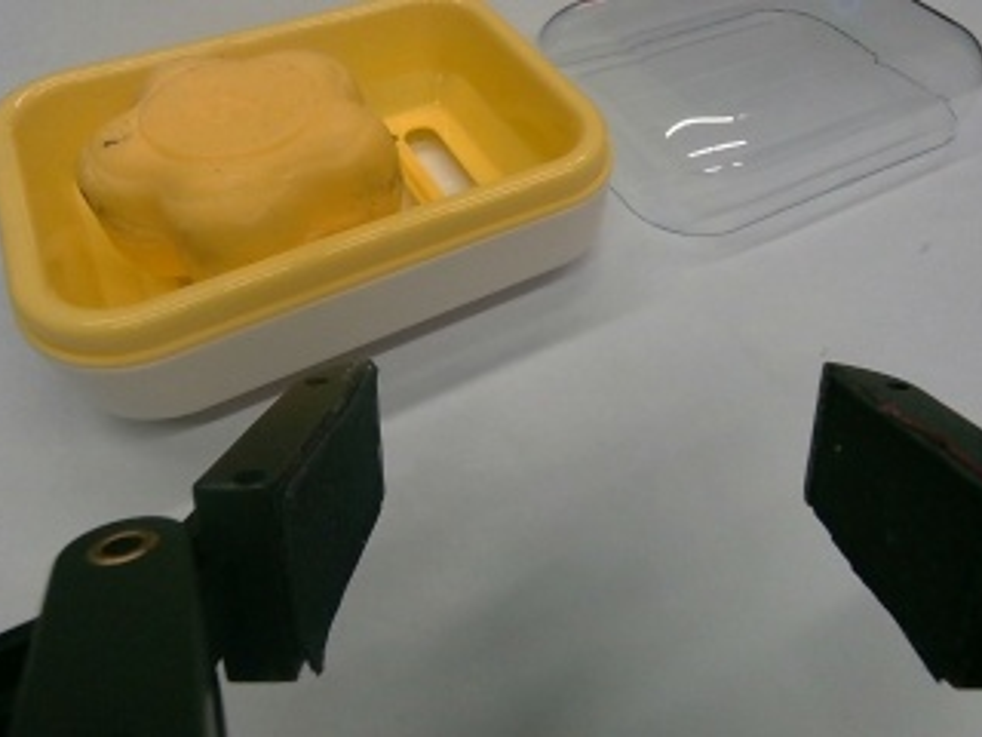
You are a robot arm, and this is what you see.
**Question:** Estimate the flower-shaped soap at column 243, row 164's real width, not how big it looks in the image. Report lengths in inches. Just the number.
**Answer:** 2.3

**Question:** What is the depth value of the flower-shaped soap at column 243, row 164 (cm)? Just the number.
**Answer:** 12.9

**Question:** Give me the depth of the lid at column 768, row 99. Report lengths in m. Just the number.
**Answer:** 0.228

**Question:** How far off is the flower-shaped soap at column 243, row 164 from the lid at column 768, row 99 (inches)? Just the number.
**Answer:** 7.0

